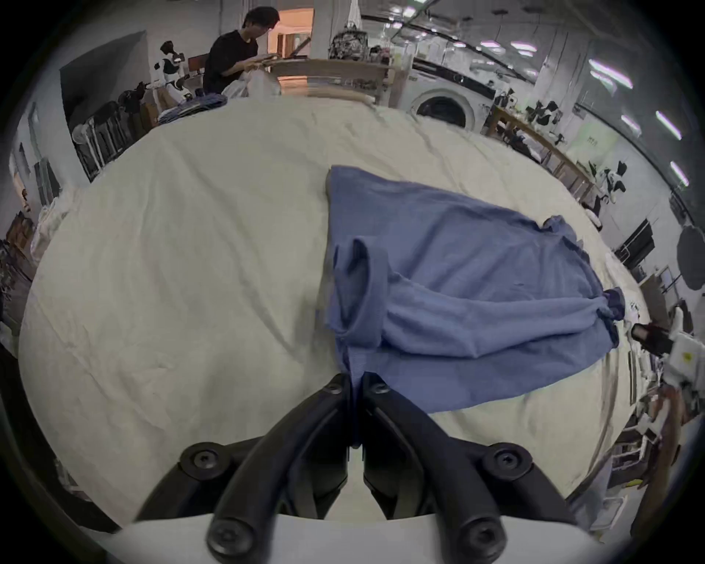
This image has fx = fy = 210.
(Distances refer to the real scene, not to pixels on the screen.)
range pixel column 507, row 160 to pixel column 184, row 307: 0.904 m
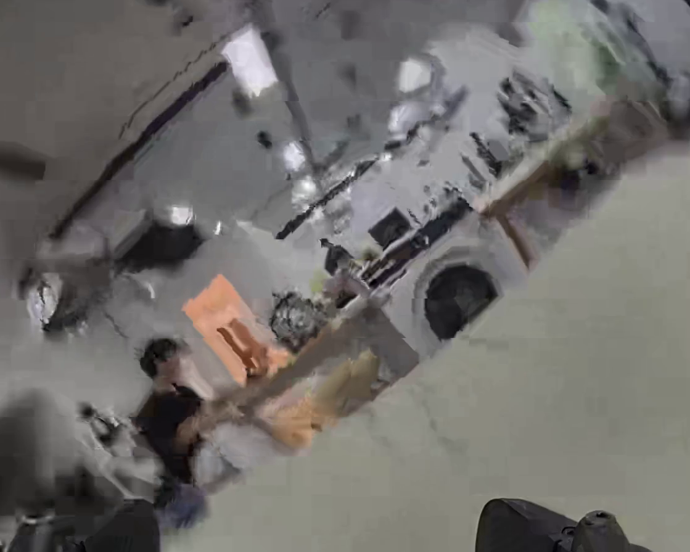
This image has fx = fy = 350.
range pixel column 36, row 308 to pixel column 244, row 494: 6.151 m
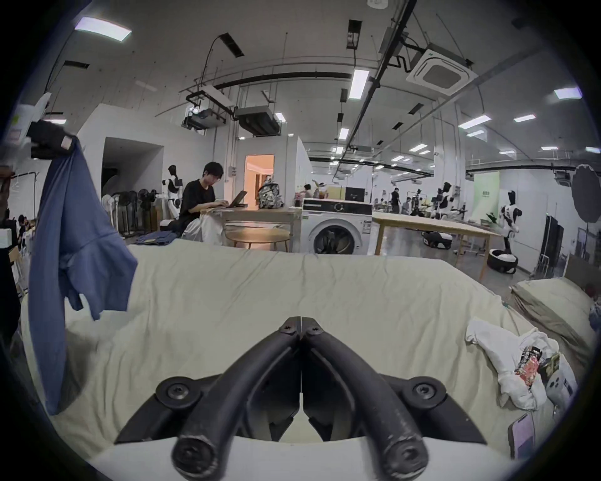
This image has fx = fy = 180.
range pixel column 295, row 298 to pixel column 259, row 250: 0.490 m
